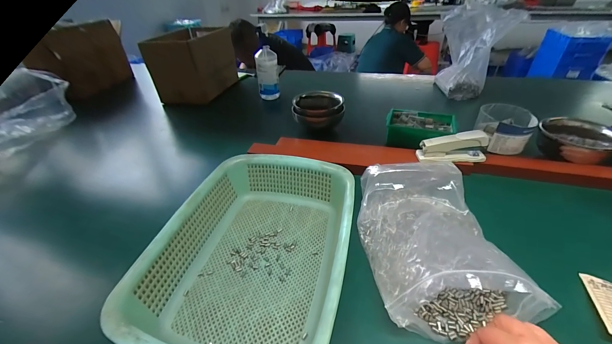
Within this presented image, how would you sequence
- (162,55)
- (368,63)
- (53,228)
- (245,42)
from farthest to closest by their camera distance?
(368,63) → (245,42) → (53,228) → (162,55)

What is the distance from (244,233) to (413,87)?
776 millimetres

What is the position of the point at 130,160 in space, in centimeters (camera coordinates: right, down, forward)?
(-78.6, -5.2, 118.5)

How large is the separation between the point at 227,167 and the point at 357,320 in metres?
0.284

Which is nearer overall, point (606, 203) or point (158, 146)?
point (606, 203)

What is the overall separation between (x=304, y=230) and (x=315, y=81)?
645 millimetres

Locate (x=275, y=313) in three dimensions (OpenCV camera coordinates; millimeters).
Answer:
(-35, 163, 304)

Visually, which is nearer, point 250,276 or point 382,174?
point 250,276

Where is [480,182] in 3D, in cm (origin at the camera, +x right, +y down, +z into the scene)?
(36.0, 2.2, 54.5)

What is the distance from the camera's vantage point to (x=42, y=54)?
651 mm

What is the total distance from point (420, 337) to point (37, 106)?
30.83 inches

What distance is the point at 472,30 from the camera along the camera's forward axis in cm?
85.0

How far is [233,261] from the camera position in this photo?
1.216ft

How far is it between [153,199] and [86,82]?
3.222 feet

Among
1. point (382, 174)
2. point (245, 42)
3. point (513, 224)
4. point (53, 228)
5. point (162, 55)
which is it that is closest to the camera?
point (382, 174)

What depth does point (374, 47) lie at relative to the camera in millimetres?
2006

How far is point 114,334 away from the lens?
231 mm

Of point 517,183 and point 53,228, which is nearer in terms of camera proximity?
point 517,183

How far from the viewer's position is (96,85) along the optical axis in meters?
0.830

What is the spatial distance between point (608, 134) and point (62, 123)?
1213 mm

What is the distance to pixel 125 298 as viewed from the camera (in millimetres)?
267

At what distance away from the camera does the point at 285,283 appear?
34.3 centimetres

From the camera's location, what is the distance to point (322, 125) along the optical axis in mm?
666
